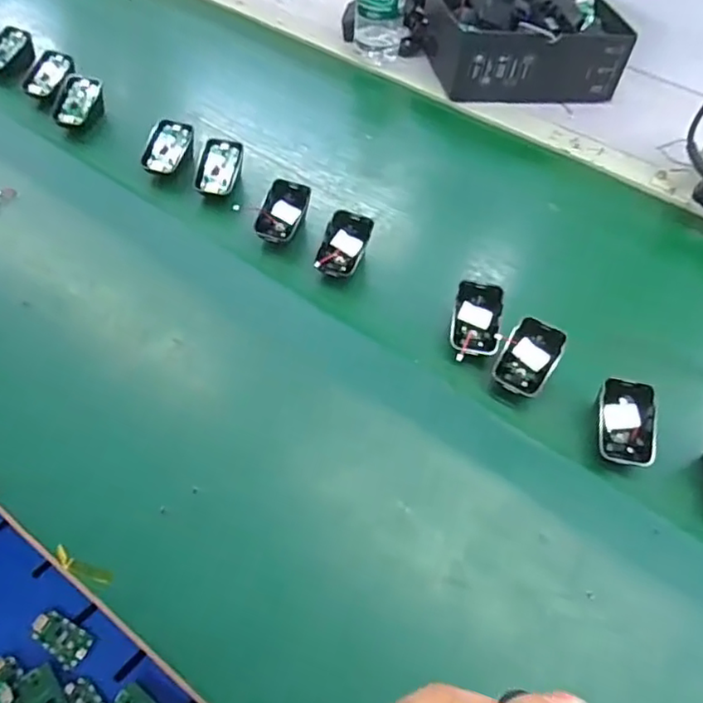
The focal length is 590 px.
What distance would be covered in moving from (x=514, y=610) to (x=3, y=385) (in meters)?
0.44

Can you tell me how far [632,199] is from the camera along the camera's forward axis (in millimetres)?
720

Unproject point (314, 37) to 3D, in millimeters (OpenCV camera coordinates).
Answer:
(-56, -474, 887)

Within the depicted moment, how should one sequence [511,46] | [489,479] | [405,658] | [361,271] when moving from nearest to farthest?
1. [405,658]
2. [489,479]
3. [361,271]
4. [511,46]

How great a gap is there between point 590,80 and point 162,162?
22.69 inches

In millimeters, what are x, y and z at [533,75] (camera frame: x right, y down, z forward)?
(242, -367, 783)

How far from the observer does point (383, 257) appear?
62.4 centimetres

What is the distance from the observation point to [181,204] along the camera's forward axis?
2.188ft

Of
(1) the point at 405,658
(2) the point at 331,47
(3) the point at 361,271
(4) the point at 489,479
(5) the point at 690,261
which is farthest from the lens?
(2) the point at 331,47

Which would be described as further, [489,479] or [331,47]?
[331,47]

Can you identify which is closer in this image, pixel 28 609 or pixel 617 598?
pixel 617 598

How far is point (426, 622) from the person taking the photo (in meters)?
0.41

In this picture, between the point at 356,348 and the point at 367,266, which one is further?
the point at 367,266

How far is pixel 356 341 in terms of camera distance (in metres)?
0.56

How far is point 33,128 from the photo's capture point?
73.0cm

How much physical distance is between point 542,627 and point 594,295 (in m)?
0.41

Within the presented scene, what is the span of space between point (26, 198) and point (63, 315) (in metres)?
0.18

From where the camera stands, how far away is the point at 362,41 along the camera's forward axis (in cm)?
84.6

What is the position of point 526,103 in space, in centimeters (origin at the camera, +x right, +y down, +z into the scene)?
(24.1, -34.3, 81.2)

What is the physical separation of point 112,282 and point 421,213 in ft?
1.12

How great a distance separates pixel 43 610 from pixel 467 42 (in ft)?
2.67

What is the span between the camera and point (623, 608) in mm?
418

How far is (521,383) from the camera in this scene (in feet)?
1.70
